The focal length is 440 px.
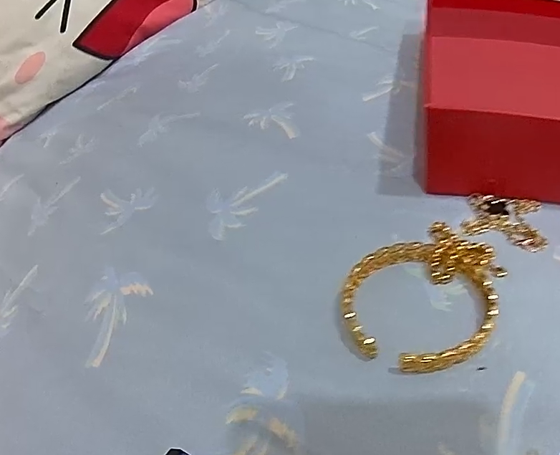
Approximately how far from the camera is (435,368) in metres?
0.141

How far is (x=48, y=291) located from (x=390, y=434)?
197 millimetres

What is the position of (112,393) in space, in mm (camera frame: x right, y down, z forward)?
(-73, 65, 167)

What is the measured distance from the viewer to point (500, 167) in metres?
0.183

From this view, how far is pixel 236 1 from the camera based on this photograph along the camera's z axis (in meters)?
0.509

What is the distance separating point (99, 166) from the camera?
0.310 meters

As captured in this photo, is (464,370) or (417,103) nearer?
(464,370)

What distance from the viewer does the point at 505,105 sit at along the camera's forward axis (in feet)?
0.847

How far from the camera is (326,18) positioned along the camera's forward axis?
42.6 cm

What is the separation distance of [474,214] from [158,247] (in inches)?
6.17

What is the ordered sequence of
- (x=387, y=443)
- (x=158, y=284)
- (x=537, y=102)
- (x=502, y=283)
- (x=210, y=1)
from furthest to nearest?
1. (x=210, y=1)
2. (x=537, y=102)
3. (x=158, y=284)
4. (x=502, y=283)
5. (x=387, y=443)

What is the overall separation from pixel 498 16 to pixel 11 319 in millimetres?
429

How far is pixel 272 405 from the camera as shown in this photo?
14.7 cm

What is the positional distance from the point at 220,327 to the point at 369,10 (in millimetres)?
384

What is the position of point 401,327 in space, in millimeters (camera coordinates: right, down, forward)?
(45, 37, 157)

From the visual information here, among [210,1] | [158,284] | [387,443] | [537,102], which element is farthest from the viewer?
[210,1]

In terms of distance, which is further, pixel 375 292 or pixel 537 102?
pixel 537 102

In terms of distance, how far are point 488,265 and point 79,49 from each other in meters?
0.496

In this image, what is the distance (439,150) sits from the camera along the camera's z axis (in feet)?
0.613

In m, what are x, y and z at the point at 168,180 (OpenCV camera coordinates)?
(-0.069, -0.030, 0.267)

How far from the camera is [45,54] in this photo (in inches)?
17.12

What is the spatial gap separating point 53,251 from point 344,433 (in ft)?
0.685

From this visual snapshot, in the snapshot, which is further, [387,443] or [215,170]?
[215,170]
